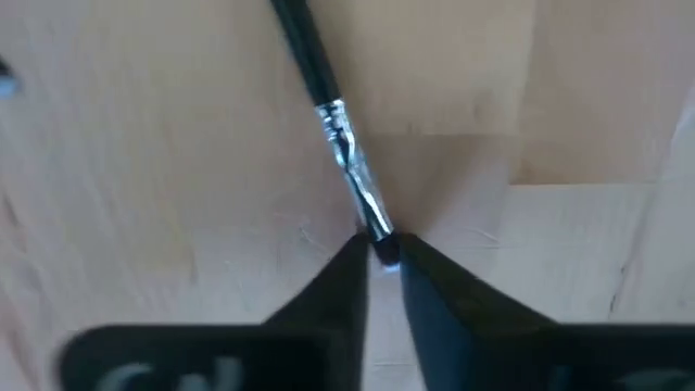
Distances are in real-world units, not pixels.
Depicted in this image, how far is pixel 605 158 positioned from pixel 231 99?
0.10 m

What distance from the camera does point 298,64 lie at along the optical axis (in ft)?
0.28

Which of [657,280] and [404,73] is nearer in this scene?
[404,73]

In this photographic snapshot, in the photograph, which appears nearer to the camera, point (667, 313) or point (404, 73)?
point (404, 73)

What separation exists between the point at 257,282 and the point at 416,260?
49 mm

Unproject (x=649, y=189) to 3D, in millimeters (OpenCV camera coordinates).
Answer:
(85, -3, 100)

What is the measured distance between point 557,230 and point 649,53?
0.163ft

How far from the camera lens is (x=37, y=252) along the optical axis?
100 mm

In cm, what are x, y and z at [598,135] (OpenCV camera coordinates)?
(6.6, -1.7, 9.3)

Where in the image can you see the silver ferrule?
(369,212)

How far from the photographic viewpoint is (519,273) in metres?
0.11

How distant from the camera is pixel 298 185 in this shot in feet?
0.32

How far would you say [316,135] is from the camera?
0.09m

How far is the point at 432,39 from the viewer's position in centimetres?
8.3

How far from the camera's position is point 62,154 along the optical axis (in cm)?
9.0

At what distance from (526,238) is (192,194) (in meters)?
0.10

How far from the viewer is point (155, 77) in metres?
0.08
